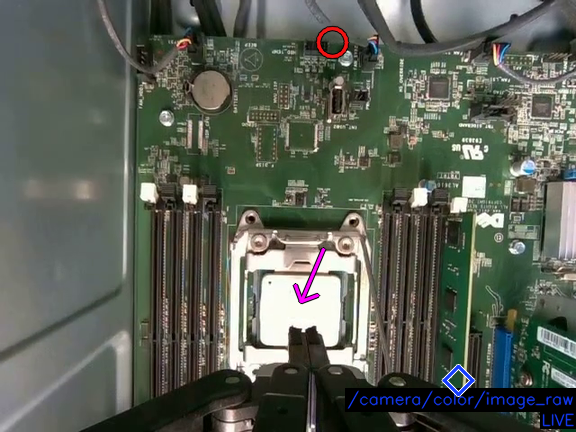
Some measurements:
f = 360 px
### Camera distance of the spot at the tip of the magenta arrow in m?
0.191 metres.

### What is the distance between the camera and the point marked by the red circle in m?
0.193 metres.

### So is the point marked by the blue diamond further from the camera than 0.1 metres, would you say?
Yep.

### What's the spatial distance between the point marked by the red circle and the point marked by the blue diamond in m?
0.186 metres.

